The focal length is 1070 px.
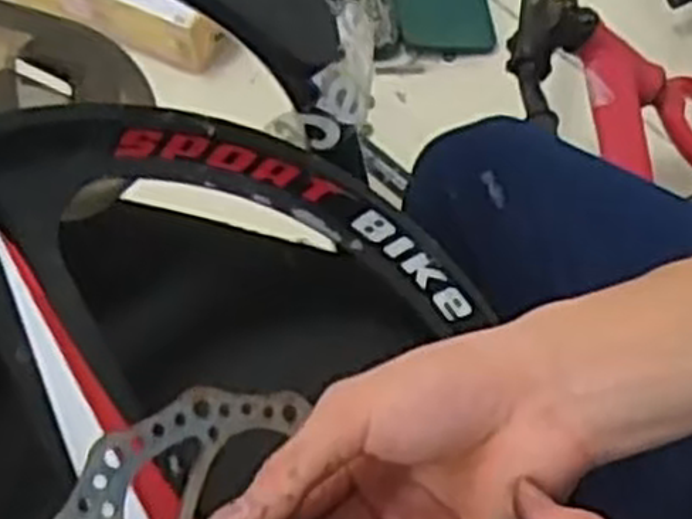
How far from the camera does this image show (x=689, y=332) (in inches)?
14.00

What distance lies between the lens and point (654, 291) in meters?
0.367

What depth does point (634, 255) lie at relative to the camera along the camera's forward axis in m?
0.566

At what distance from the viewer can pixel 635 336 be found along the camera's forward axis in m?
0.359

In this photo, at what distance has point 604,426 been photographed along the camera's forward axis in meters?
0.359

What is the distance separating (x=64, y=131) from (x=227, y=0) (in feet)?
0.282

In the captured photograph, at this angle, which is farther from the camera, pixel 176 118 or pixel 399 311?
pixel 399 311

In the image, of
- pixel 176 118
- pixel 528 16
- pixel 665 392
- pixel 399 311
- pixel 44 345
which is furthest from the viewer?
pixel 528 16

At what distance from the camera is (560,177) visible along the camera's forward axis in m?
0.608

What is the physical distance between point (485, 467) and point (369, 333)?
18.4cm

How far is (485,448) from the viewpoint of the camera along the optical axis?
365 mm

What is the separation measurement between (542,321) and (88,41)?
0.962 feet

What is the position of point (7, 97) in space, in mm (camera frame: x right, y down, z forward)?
(-158, -77, 517)

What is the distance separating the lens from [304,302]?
1.813 ft

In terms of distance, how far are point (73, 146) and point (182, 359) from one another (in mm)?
133

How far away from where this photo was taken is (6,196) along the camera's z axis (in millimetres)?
438

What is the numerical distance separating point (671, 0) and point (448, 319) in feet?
2.859

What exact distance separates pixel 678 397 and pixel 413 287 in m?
0.197

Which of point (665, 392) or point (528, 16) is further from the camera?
point (528, 16)

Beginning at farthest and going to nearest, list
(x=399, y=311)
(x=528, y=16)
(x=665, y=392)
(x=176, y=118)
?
(x=528, y=16), (x=399, y=311), (x=176, y=118), (x=665, y=392)

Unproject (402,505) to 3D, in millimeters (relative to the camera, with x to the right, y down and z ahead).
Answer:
(22, 91, 399)

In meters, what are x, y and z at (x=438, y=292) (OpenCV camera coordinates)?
(0.048, 0.017, 0.540)

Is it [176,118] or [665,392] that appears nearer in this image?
[665,392]
